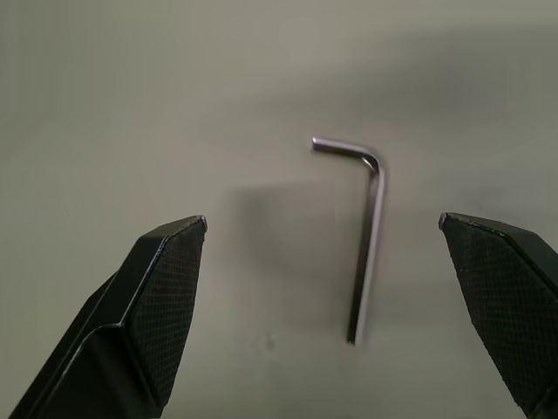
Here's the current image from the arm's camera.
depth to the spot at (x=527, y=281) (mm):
66
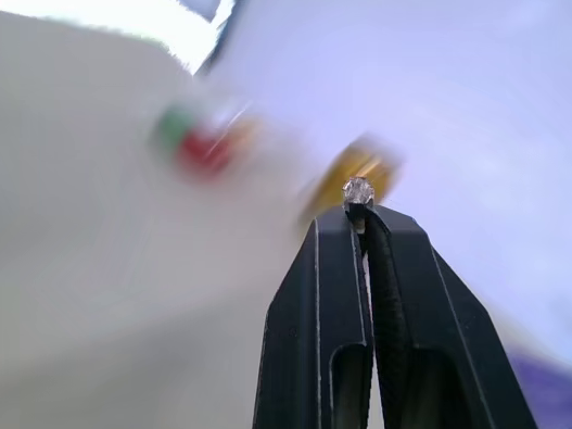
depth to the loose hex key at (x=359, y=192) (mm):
97
